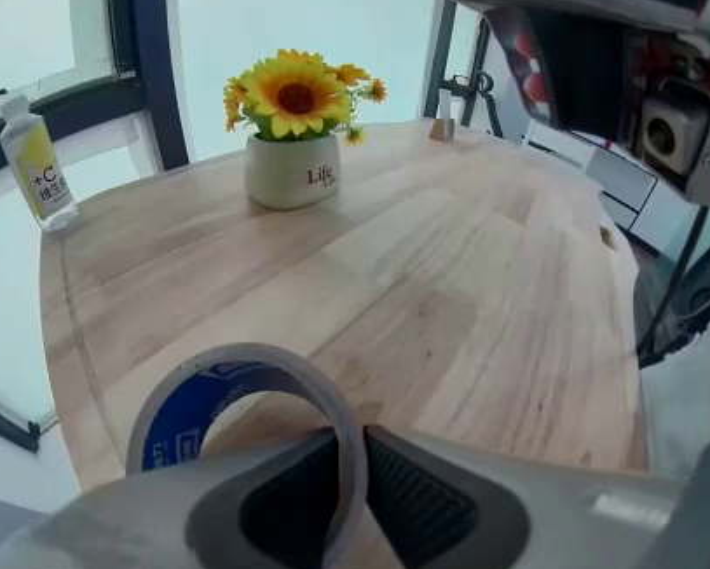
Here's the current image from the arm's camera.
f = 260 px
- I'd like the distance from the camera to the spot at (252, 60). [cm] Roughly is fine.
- 63 centimetres
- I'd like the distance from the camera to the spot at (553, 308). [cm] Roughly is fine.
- 23 centimetres
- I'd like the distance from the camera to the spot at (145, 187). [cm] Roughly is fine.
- 33 centimetres
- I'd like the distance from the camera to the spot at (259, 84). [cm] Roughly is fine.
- 18 centimetres
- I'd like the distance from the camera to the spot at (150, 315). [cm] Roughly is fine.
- 17 centimetres
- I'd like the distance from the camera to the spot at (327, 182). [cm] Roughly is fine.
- 31 centimetres
